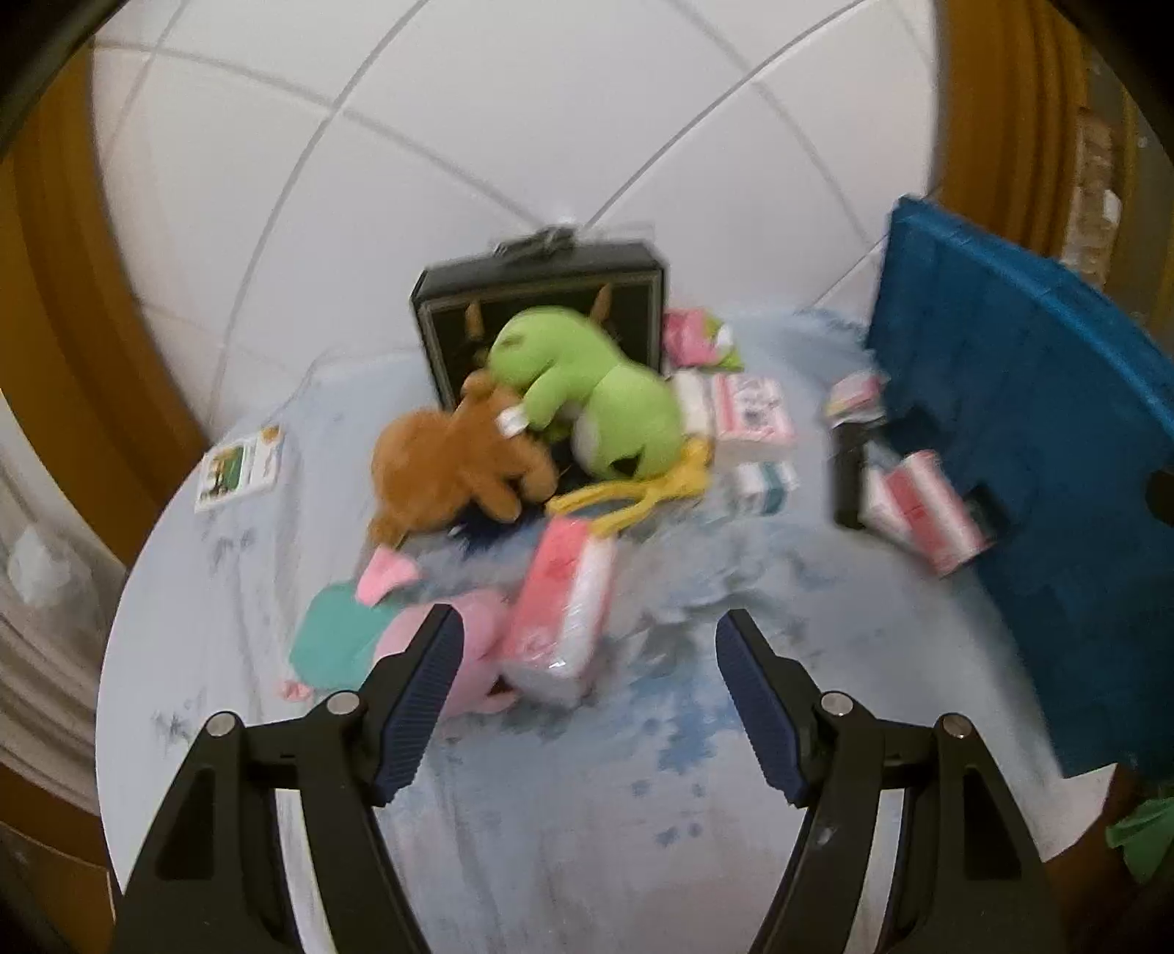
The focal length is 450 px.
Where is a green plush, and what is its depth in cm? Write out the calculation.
Location: (552, 356)
Edges: (503, 327), (673, 465)
Span in the image = √((673 − 503)² + (465 − 327)²) = 219 px
Actual span ≈ 19.1 cm
Distance = focal length × actual span ÷ span in the image = 450 × 19.1 ÷ 219 = 39.2 cm
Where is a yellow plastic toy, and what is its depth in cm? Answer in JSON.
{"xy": [687, 478], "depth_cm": 41.3}
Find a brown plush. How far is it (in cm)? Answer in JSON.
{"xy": [434, 461], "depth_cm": 37.7}
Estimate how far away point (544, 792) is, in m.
0.265
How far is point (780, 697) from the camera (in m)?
0.077
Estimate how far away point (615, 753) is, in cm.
28.4
